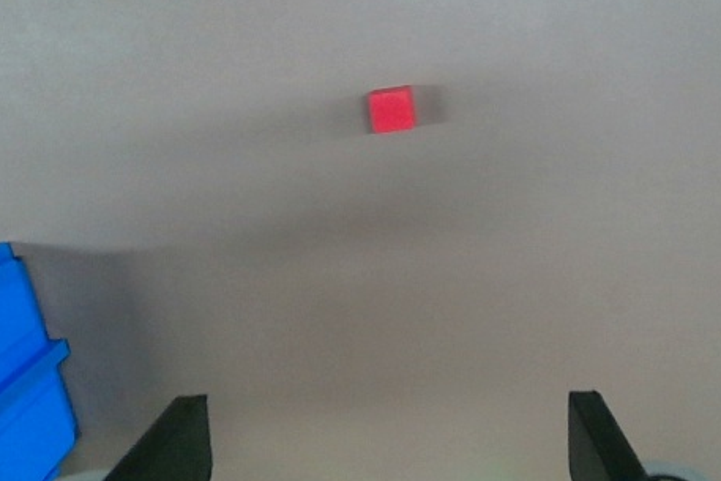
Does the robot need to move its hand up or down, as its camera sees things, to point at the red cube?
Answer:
Up
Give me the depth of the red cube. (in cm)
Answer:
53.2 cm
